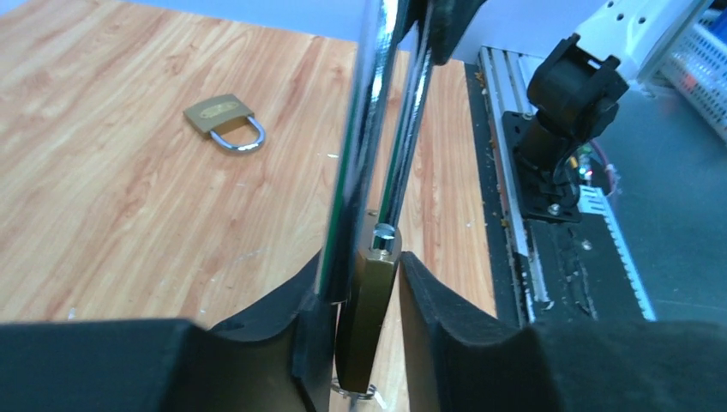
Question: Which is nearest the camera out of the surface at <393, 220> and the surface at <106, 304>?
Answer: Looks like the surface at <393, 220>.

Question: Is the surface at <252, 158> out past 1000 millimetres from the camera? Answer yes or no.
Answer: No

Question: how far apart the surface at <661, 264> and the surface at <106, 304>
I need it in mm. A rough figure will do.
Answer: They're about 543 millimetres apart.

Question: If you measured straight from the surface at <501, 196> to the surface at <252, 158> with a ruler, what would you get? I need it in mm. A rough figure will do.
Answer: Looks like 304 millimetres.

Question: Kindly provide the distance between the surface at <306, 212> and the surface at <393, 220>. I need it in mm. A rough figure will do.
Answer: Straight line: 288 millimetres.

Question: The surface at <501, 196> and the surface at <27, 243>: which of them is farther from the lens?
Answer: Probably the surface at <501, 196>.

